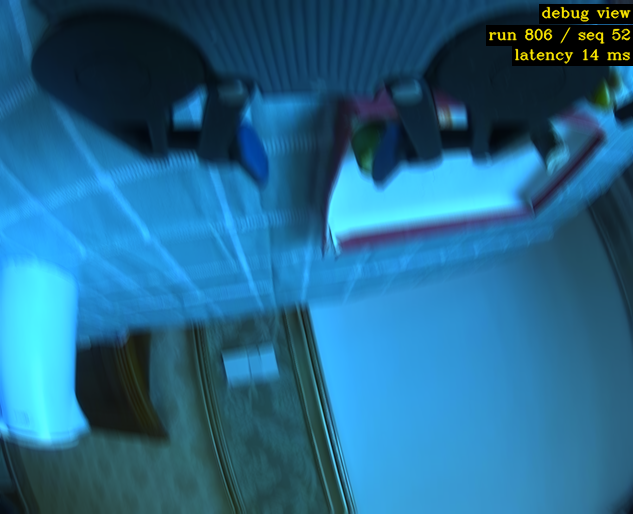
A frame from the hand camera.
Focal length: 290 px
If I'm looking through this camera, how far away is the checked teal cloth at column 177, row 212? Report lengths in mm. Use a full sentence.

The depth of the checked teal cloth at column 177, row 212 is 250 mm.

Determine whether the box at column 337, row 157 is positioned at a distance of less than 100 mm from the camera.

no

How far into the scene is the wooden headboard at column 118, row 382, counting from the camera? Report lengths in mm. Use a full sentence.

Looking through the camera, the wooden headboard at column 118, row 382 is about 814 mm away.

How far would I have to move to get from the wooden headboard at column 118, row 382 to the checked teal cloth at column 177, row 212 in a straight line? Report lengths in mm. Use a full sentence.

The 3D distance between the wooden headboard at column 118, row 382 and the checked teal cloth at column 177, row 212 comes to 976 mm.

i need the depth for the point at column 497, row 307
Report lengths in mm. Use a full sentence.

The point at column 497, row 307 has a depth from the camera of 827 mm.

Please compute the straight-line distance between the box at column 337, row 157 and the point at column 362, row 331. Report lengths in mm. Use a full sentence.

Between the box at column 337, row 157 and the point at column 362, row 331, the distance is 744 mm.

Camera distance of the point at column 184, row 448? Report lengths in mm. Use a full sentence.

The distance between the lens and the point at column 184, row 448 is 811 mm.

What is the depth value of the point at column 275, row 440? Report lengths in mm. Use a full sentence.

The point at column 275, row 440 lies at roughly 740 mm from the camera.

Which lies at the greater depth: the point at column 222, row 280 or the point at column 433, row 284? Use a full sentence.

Ranking the point at column 222, row 280 and the point at column 433, row 284 by depth, the farther comes out as the point at column 433, row 284.

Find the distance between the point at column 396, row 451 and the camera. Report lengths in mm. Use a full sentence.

Relative to the camera, the point at column 396, row 451 sits at a depth of 716 mm.

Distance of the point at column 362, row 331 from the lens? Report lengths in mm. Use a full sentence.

The estimated depth of the point at column 362, row 331 from the camera is 865 mm.

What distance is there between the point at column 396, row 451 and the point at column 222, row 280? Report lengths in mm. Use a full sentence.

distance from the point at column 396, row 451 to the point at column 222, row 280 is roughly 736 mm

